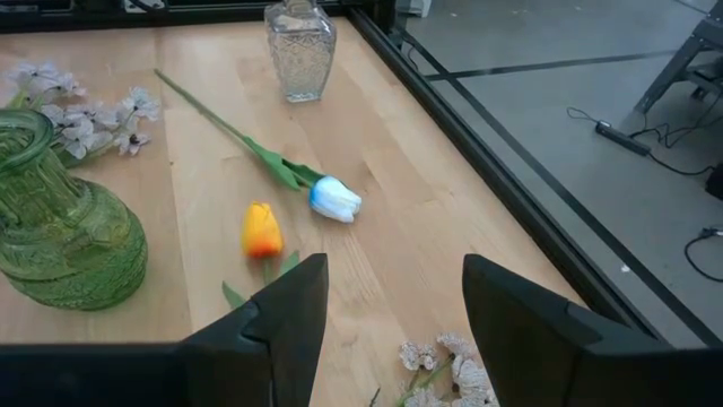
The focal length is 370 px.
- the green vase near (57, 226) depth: 19.8 centimeters
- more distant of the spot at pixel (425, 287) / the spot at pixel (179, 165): the spot at pixel (179, 165)
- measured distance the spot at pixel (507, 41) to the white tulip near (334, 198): 288.4 centimeters
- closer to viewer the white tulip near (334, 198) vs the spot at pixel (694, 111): the white tulip near (334, 198)
